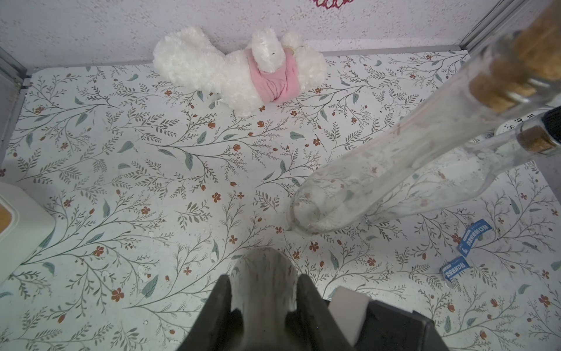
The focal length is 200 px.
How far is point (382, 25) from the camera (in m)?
0.52
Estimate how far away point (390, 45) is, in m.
0.54
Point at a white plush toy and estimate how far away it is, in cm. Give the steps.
Location: (256, 76)
Opposite edges: (156, 70), (326, 74)
Apparent size = √((326 - 156)² + (74 - 70)²) = 170 px
Physical size ≈ 30.5 cm
Depth = focal length · physical size / apparent size = 200 · 30.5 / 170 = 35.9 cm
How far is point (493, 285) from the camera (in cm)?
34.3
